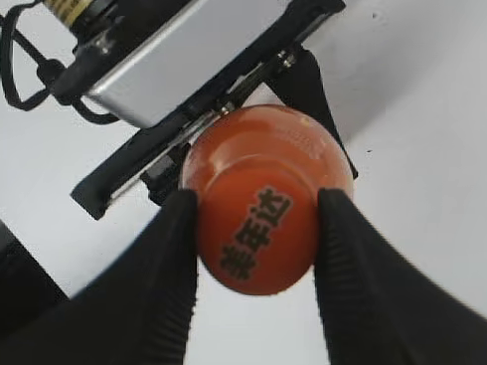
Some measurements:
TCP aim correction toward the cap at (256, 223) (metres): left by 0.00 / up by 0.01
